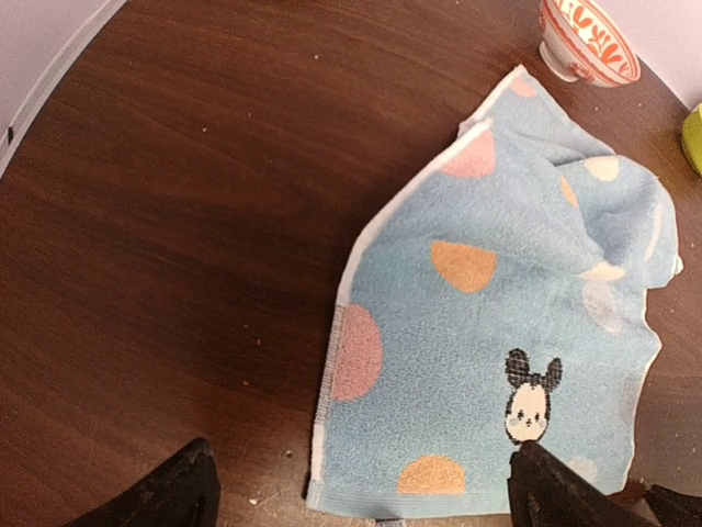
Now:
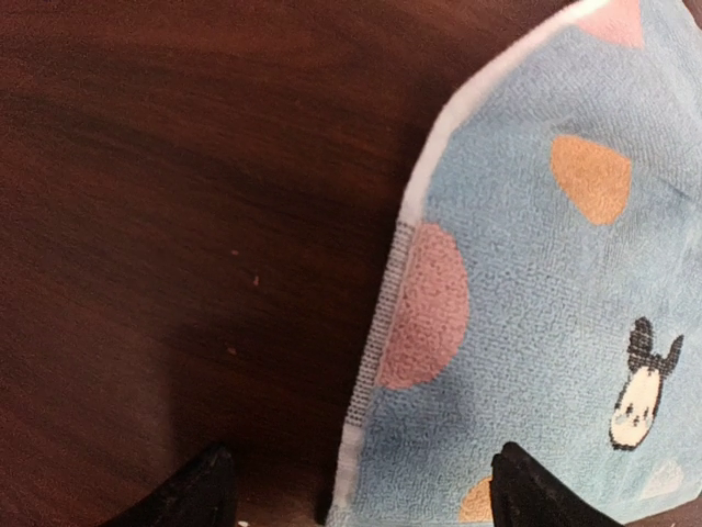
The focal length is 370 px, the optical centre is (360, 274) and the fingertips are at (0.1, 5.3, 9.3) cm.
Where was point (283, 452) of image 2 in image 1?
[278, 445]
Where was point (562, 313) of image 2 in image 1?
[446, 350]
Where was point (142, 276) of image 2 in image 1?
[189, 340]
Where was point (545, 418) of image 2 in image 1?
[447, 419]
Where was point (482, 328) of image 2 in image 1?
[392, 363]
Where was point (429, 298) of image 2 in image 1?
[357, 346]
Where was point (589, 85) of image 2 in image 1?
[441, 214]
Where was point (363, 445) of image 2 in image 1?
[326, 437]
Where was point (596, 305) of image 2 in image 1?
[472, 343]
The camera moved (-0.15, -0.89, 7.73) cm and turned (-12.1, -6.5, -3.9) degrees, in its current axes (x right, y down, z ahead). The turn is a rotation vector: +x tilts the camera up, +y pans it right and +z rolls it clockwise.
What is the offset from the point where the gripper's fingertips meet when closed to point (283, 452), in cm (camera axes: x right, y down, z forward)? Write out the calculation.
Same point in image 1: (278, 445)
Lens distortion: large, but it mostly cancels out here
Corrected for the turn = (278, 445) rotated by (12.1, 6.5, 3.9) degrees = (317, 351)
Parallax in y = 351 − 452 = -101 px
Pixels from centre = 351 − 274 = 77 px
Depth = (focal length × move down − pixels from centre × move ahead) / parallax = (370 × (-0.89) − 77 × 7.73) / (-101) = (-329.3 − 595.21) / (-101) = -924.51 / (-101) = 9.2 cm
Right of the camera ≈ -2.1 cm
Down from the camera ≈ 4.8 cm
Offset = (right, down, depth) − fingertips = (-2.1, 4.8, 9.2) − (0.1, 5.3, 9.3) = (-2.2, -0.5, -0.1) cm
Between the fingers? maybe
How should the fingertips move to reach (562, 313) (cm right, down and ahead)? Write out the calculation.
Same point in image 1: (446, 350)
Lens distortion: too large to triangulate
Depth ≈ 11.0 cm
Right of the camera ≈ 6.7 cm
Down from the camera ≈ 1.3 cm
Offset = (right, down, depth) − fingertips = (6.7, 1.3, 11.0) − (0.1, 5.3, 9.3) = (6.6, -4.0, 1.7) cm
Between the fingers? no
